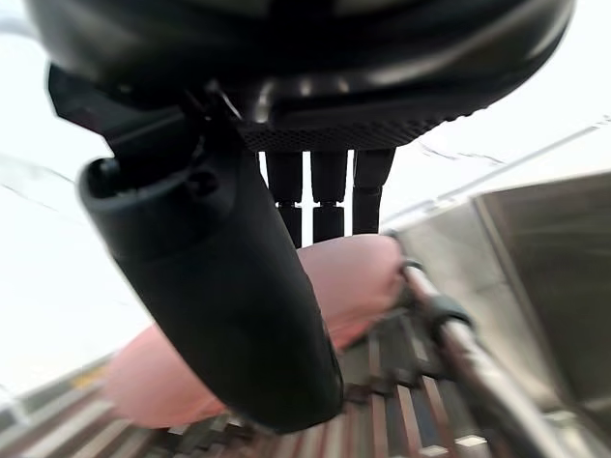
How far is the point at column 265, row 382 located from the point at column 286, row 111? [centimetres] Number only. 6.3
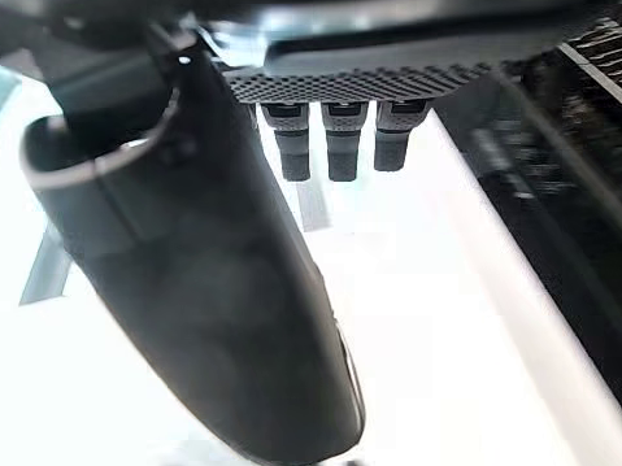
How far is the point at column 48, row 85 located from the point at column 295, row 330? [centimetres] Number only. 4.9
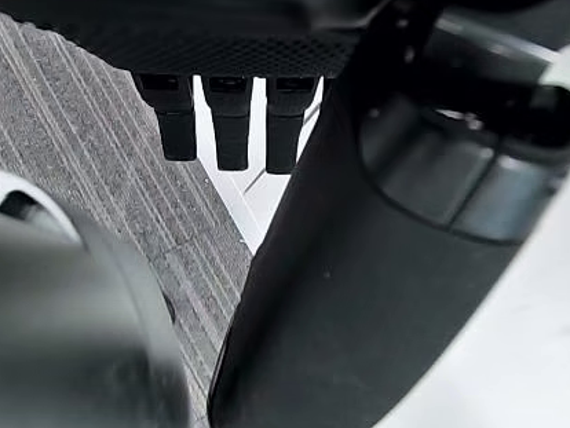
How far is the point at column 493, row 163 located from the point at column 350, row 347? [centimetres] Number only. 3.4
